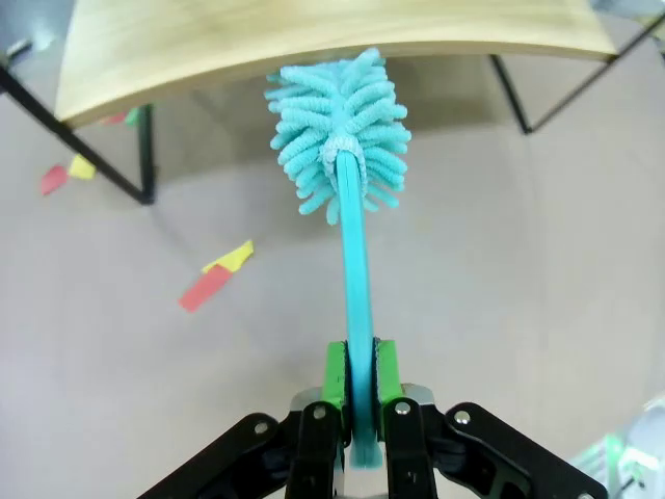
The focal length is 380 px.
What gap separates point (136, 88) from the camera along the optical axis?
0.172 m

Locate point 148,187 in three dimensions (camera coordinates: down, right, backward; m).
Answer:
(-0.064, -0.178, -0.323)

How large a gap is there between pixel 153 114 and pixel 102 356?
9.58 inches

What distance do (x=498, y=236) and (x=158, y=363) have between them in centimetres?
34.5

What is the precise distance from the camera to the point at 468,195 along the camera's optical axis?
1.163 feet

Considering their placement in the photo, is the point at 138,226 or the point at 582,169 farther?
the point at 582,169

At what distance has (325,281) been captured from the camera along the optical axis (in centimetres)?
33.0

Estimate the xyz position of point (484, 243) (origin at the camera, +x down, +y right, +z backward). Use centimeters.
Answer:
(-1.1, 14.4, -35.0)

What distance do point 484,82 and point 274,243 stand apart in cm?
29.5

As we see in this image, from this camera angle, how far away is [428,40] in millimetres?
191

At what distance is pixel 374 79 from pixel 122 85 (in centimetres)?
13.8

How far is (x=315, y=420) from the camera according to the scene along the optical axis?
10.1cm

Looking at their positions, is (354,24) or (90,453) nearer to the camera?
(354,24)

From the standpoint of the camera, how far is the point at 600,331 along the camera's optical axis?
1.150 ft

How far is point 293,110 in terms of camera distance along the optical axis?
162 mm

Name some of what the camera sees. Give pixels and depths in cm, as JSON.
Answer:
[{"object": "duster", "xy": [344, 135], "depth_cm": 16.0}]

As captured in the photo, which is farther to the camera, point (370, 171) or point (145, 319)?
point (145, 319)

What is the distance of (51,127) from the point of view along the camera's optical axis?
164 mm
